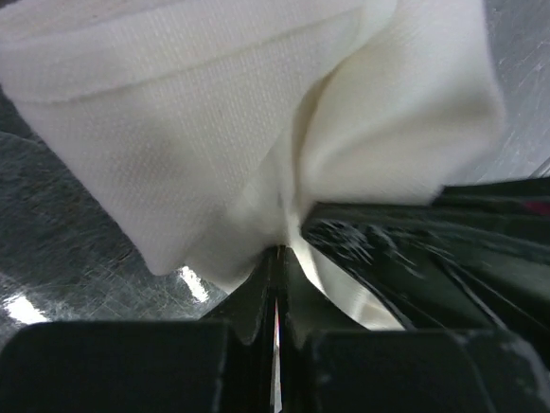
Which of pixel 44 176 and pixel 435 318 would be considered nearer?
pixel 44 176

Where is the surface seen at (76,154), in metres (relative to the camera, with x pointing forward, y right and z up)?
(0.074, -0.039, 0.010)

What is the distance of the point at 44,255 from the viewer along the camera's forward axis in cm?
9.2

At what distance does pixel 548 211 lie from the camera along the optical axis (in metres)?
0.080

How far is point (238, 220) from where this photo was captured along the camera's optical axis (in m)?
0.114

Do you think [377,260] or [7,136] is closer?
[7,136]

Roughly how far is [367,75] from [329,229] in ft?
0.136

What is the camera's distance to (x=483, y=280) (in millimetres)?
89

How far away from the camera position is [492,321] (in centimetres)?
9.0

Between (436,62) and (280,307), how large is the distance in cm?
7.0

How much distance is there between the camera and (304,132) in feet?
0.355

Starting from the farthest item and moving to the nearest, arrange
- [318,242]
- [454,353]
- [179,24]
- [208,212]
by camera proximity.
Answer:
[318,242] > [208,212] > [179,24] > [454,353]

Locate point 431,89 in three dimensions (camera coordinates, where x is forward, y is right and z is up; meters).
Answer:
(0.092, 0.039, 0.029)

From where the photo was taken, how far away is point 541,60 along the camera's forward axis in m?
0.252

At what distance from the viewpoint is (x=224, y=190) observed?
0.084 meters

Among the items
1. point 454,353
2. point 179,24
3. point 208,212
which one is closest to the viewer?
point 454,353

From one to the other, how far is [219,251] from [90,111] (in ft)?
0.204

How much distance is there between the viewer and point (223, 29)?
0.067 metres

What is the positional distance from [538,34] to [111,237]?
0.871 feet

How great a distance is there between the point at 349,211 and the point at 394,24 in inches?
1.82

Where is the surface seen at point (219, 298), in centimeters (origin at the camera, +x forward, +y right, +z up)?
(14.8, -2.2, -3.7)

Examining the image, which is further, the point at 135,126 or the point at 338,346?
the point at 135,126

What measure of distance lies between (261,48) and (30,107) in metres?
0.043
